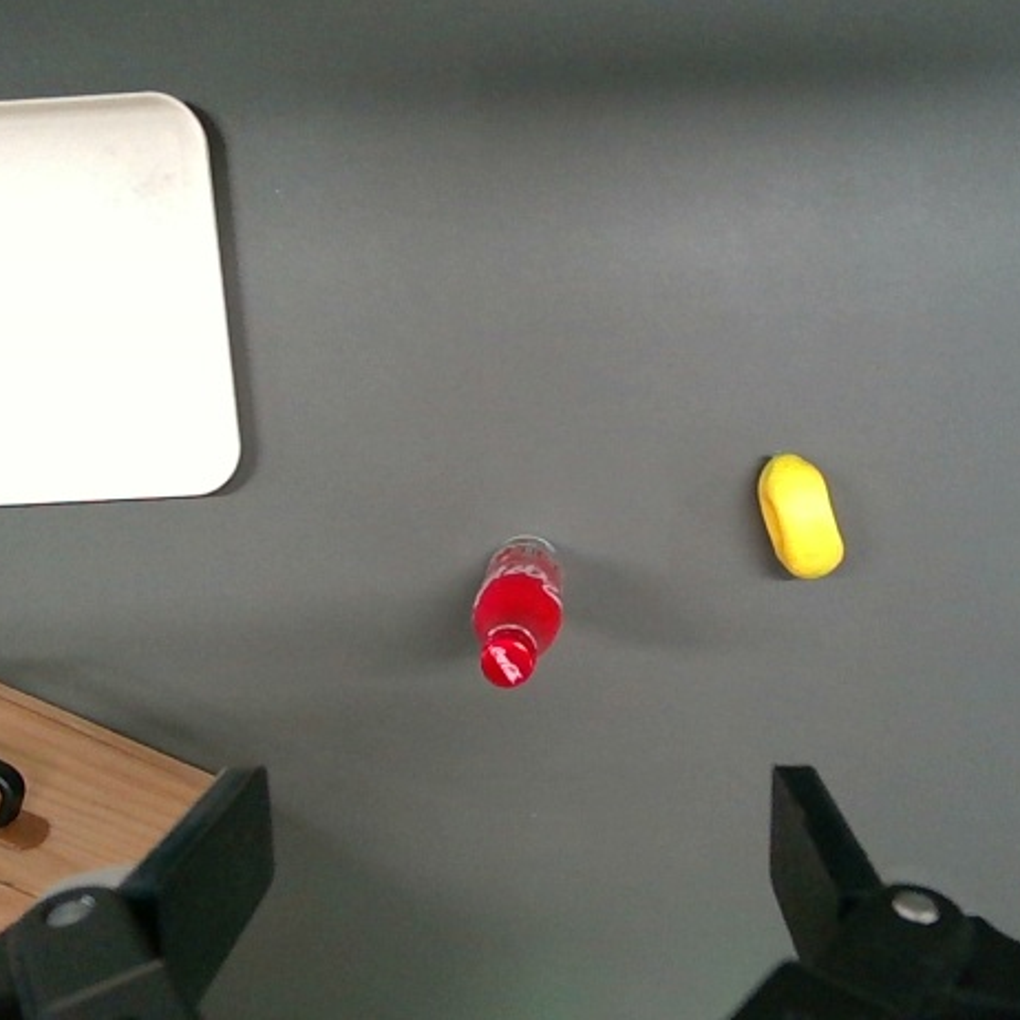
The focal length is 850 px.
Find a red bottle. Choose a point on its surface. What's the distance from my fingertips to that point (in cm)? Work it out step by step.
Where the fingertips would meet: at (510, 783), depth ≈ 15.5 cm
Red bottle: at (517, 612), depth ≈ 45.3 cm
Ahead = object depth − fingertip depth = 45.3 − 15.5 = 29.8 cm
Right of the fingertips ≈ -1.5 cm
Down from the fingertips ≈ 1.1 cm
Distance = √(ahead² + right² + down²) = √(29.8² + (-1.5)² + 1.1²) = 29.9 cm
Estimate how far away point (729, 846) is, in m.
0.634
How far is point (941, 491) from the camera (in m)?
0.595
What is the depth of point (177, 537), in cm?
59.5
